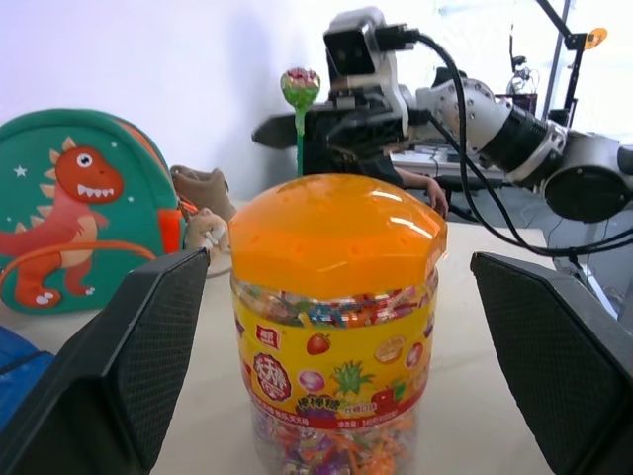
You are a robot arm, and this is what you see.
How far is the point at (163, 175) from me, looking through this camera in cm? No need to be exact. roughly 44 centimetres
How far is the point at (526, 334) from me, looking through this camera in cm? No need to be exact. roughly 8 centimetres
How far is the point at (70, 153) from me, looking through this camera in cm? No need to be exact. roughly 40 centimetres
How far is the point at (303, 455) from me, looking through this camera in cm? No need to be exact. roughly 22 centimetres
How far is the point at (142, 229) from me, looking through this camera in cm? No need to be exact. roughly 44 centimetres
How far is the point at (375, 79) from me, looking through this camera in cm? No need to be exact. roughly 32 centimetres
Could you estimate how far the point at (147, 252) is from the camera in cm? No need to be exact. roughly 45 centimetres
